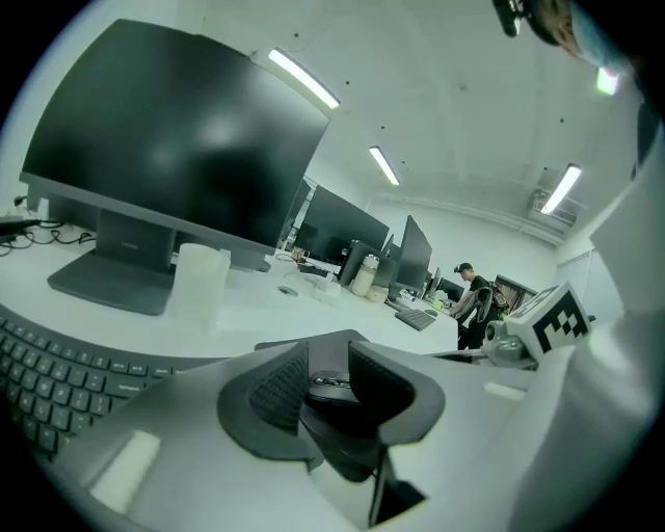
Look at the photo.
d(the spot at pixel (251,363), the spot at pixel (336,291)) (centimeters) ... 51.2
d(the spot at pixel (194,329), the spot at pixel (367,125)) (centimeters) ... 359.5
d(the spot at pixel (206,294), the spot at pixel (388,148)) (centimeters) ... 380.5
